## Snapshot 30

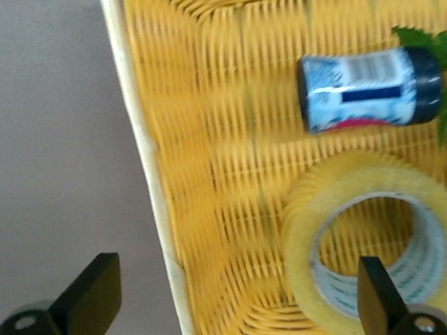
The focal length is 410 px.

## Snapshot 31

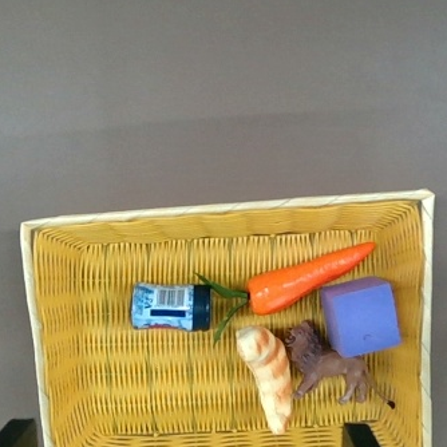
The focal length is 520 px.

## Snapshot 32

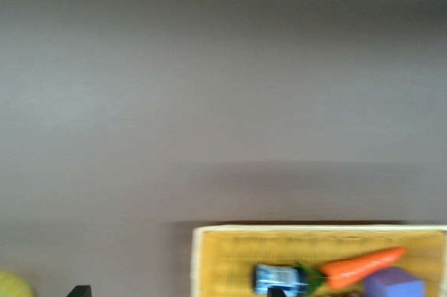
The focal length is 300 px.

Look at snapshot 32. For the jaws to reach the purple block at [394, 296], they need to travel 0.30 m right, 0.14 m down and 0.26 m forward.
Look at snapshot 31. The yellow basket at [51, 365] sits 0.51 m from the camera.
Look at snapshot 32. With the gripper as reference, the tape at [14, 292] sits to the left.
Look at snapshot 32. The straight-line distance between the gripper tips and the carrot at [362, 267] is 0.40 m.
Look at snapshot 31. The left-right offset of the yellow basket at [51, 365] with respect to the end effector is 0.16 m left.
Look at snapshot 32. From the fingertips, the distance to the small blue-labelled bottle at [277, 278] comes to 0.32 m.
